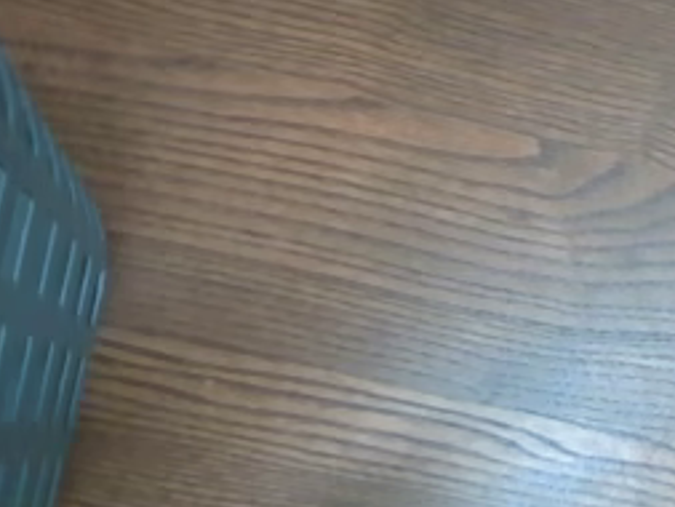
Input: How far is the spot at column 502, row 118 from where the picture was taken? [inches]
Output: 15.4
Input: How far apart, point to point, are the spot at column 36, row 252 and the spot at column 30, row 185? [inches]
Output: 0.9
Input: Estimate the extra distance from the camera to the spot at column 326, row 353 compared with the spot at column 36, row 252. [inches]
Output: 4.3
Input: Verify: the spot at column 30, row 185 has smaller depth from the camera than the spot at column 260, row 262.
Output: yes
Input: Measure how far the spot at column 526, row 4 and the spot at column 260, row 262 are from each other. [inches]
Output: 6.7
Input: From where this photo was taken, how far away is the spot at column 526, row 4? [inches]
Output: 15.9
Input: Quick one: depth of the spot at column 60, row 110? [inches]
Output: 15.8
